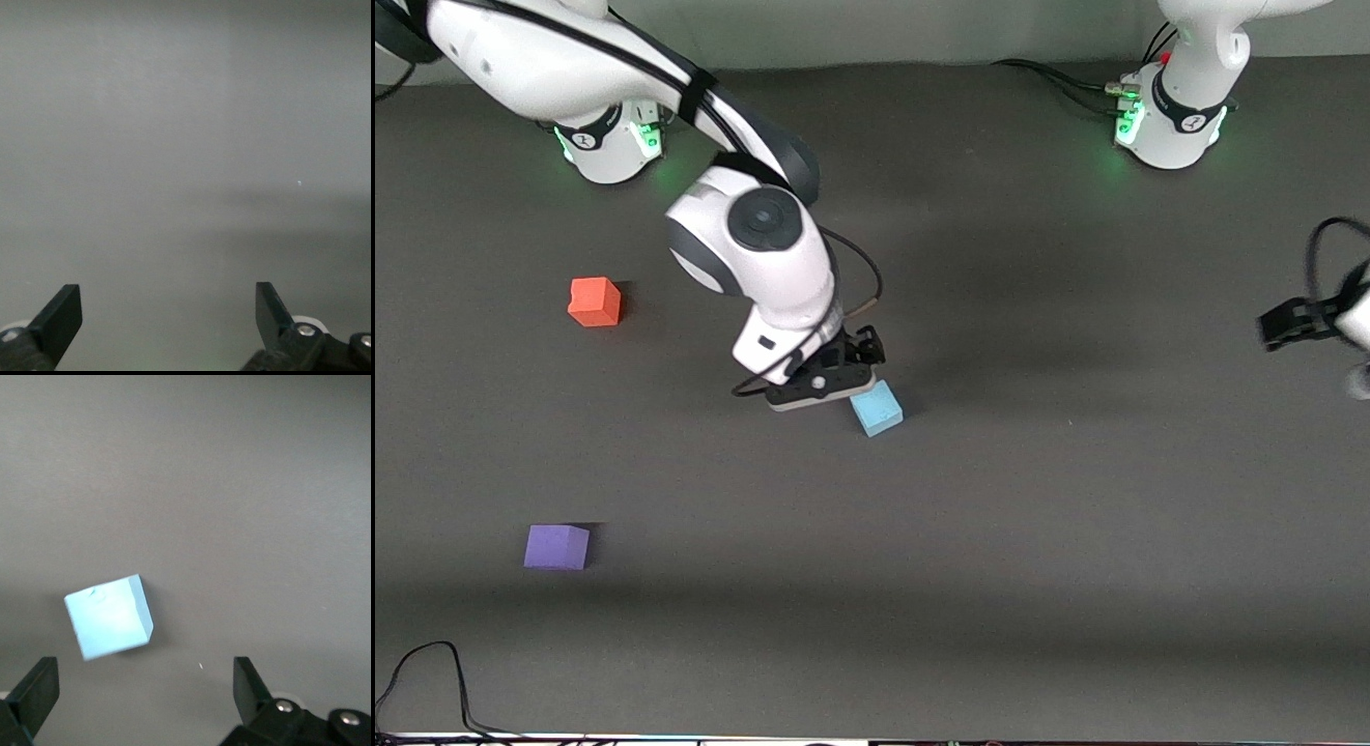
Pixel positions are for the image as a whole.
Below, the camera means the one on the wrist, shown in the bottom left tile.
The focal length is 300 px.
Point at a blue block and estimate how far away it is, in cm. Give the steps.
Pixel: (108, 617)
Opposite edges: (101, 584), (120, 651)
Span in pixels = sqrt((120 - 101)**2 + (651 - 584)**2) = 70 px
Physical span ~ 5.5 cm
Depth = focal length * physical span / span in pixels = 300 * 5.5 / 70 = 23.6 cm
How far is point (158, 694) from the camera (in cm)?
32.2
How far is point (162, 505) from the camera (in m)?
0.314
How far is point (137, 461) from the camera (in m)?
0.313
